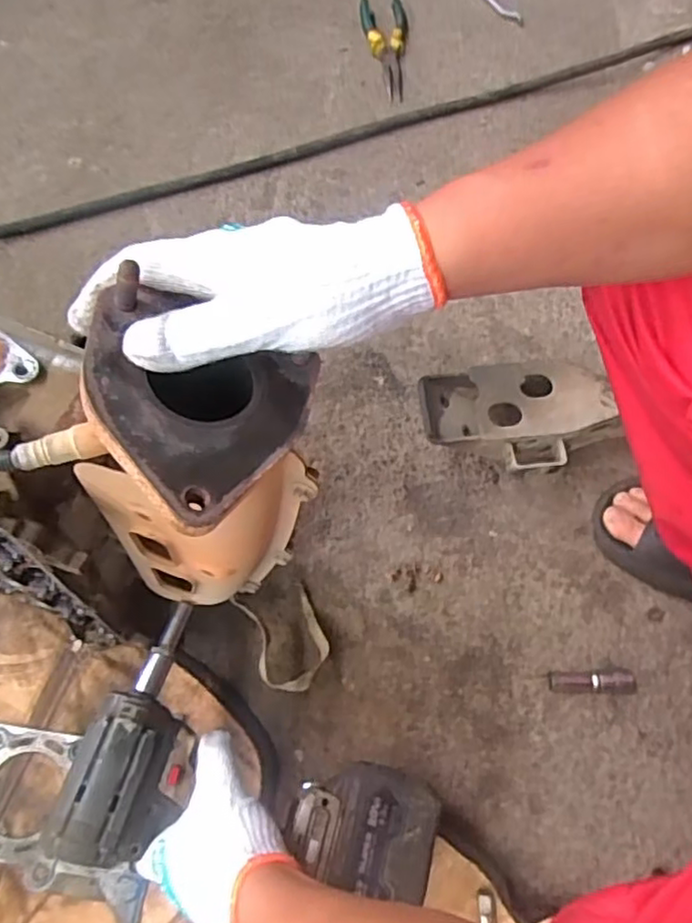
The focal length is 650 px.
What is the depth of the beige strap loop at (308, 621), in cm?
62.2
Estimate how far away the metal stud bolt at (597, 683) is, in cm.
63.7
